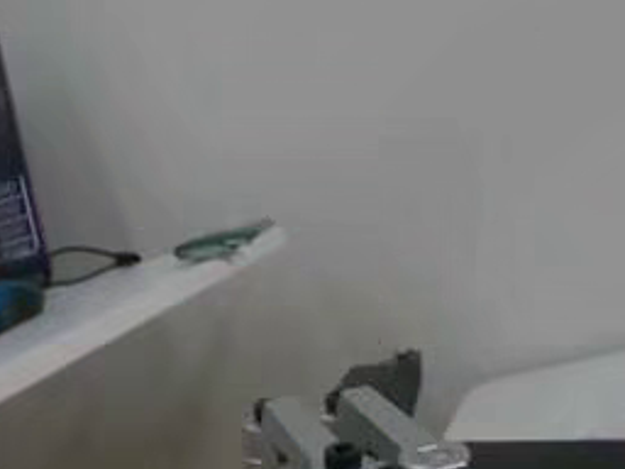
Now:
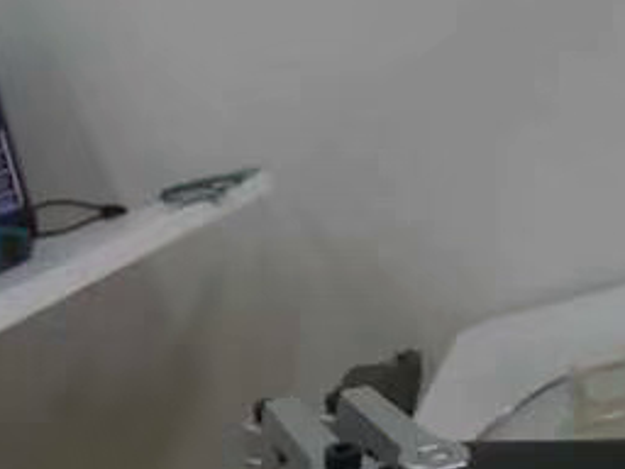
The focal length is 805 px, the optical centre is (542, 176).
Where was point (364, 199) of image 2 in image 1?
[378, 252]
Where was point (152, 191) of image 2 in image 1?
[166, 242]
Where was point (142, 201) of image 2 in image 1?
[156, 250]
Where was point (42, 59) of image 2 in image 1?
[65, 105]
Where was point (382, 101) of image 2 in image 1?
[398, 155]
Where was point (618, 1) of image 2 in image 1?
out of view
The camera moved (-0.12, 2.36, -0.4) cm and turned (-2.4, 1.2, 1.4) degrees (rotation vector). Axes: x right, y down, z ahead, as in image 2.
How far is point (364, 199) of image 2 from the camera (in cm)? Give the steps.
In image 1: (378, 252)
Lens distortion: small
Without the rotation = (378, 252) rotated by (2.4, -1.2, -1.4) degrees = (362, 223)
Parallax in y = 223 - 199 = 24 px
Pixels from centre = 223 - 176 = 47 px
Depth = (focal length * move down - pixels from centre * move ahead) / parallax = (805 * 2.36 - 47 * (-0.4)) / 24 = (1899.8 - (-18.8)) / 24 = 1918.6 / 24 = 79.9 cm
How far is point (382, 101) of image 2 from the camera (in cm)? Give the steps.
In image 1: (398, 155)
Lens distortion: small
Without the rotation = (398, 155) rotated by (2.4, -1.2, -1.4) degrees = (379, 125)
Parallax in y = 125 - 101 = 24 px
Pixels from centre = 125 - 176 = -51 px
Depth = (focal length * move down - pixels from centre * move ahead) / parallax = (805 * 2.36 - (-51) * (-0.4)) / 24 = (1899.8 - 20.4) / 24 = 1879.4 / 24 = 78.3 cm
